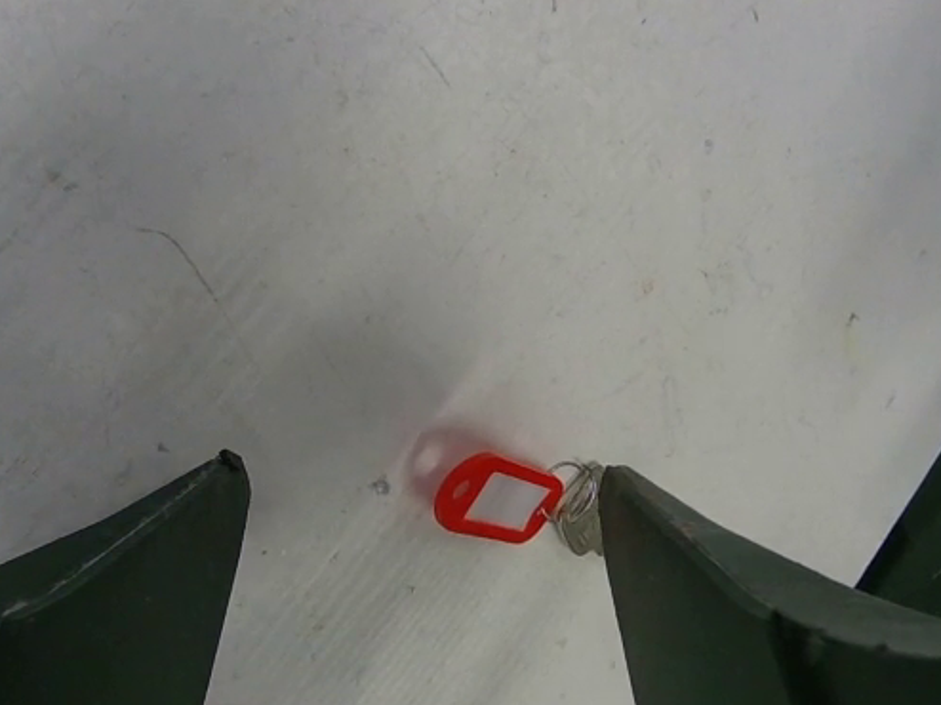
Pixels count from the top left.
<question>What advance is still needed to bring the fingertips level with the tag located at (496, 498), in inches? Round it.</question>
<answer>1</answer>
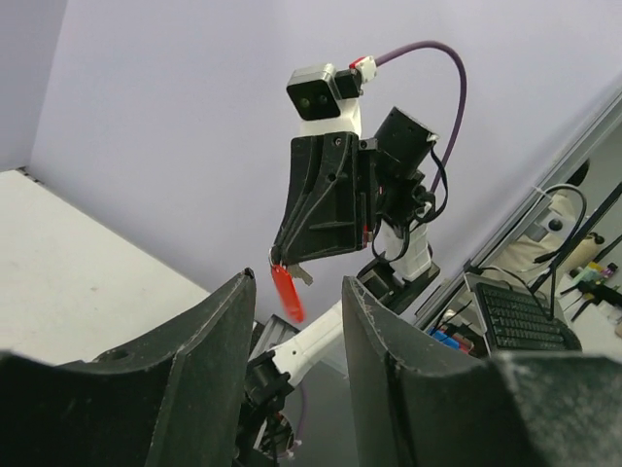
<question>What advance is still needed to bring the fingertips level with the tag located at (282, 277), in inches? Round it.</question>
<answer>3</answer>
